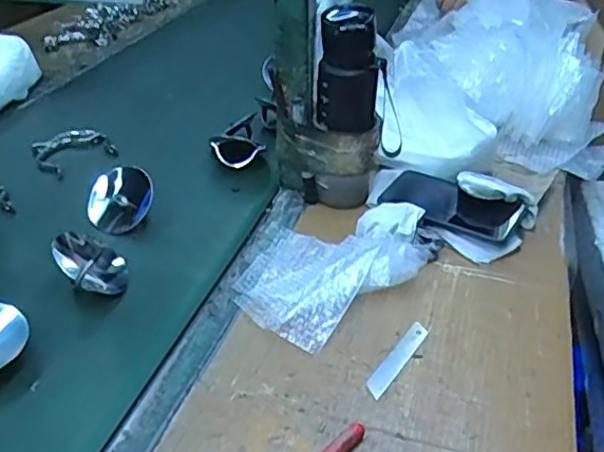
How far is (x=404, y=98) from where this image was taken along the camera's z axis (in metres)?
0.758

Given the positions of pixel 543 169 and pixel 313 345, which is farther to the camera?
pixel 543 169

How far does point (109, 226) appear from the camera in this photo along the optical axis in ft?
2.483

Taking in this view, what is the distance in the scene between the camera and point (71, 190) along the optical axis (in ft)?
2.688

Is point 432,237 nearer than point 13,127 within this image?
Yes

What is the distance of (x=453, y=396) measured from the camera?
0.541 metres

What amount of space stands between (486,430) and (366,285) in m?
0.186

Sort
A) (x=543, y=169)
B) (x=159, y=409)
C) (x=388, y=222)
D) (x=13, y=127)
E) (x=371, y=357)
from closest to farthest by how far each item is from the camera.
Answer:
1. (x=159, y=409)
2. (x=371, y=357)
3. (x=388, y=222)
4. (x=543, y=169)
5. (x=13, y=127)

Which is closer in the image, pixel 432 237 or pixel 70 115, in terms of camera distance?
pixel 432 237

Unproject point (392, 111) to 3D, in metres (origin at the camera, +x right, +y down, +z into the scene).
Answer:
(0.109, -0.139, 0.763)

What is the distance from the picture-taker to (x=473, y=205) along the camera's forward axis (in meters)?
0.750

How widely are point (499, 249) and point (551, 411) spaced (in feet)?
0.703

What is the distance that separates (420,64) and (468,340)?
0.351 meters

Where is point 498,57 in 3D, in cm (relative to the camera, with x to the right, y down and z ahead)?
(27.6, -23.6, 88.1)

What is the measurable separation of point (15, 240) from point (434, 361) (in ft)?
1.616

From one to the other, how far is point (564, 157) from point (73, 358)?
2.235ft

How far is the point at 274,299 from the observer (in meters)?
0.626

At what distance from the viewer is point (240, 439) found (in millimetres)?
502

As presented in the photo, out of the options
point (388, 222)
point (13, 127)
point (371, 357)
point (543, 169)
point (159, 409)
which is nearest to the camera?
point (159, 409)

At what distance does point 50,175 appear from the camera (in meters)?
0.849

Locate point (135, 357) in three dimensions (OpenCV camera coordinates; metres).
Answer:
(-0.153, 0.121, 0.581)

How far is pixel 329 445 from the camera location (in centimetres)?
49.0

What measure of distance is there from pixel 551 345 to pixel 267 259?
302 millimetres
